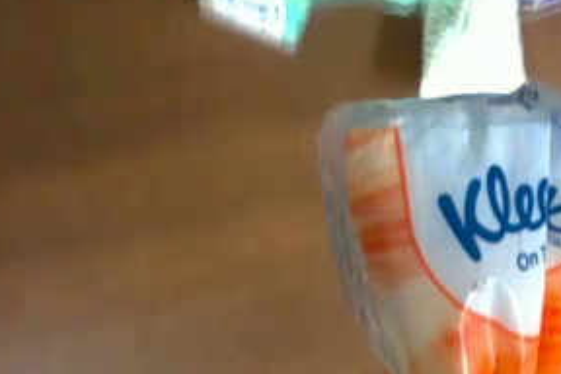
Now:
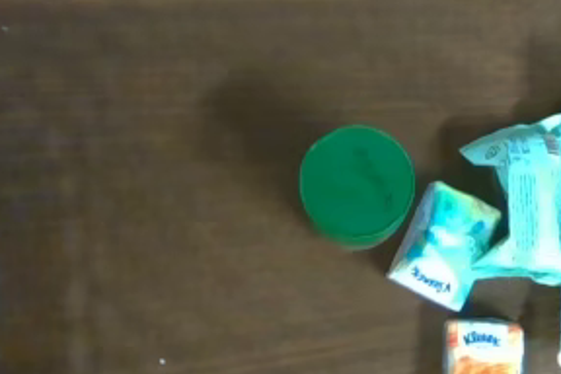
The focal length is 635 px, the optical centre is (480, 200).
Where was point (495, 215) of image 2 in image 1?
out of view
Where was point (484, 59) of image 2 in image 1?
out of view
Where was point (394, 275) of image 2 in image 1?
[205, 1]
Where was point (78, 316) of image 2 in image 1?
out of view
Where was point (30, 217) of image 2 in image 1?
out of view
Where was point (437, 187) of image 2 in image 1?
out of view
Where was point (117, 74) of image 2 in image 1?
out of view
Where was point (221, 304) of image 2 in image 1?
out of view
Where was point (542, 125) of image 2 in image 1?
out of view
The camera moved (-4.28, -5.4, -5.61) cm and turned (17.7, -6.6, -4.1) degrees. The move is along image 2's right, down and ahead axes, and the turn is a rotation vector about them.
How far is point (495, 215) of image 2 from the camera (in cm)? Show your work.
In image 1: out of view, so can't triangulate
Depth by eye: about 42.8 cm
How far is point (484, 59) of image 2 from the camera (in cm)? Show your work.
In image 1: out of view, so can't triangulate
Depth by eye: about 47.8 cm
